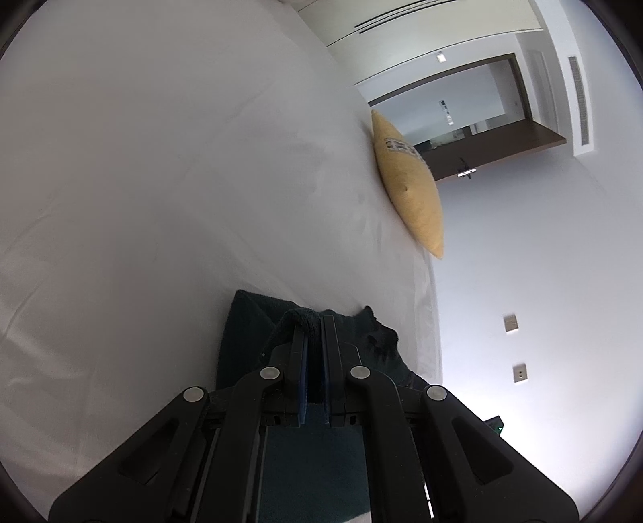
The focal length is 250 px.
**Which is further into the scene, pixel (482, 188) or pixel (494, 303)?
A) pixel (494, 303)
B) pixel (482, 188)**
B) pixel (482, 188)

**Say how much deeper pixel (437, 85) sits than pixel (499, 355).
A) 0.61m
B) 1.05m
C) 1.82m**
B) 1.05m

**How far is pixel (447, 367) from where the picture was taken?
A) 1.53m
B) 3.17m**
A) 1.53m

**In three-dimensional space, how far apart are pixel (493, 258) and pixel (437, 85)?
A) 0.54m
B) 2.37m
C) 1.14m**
B) 2.37m

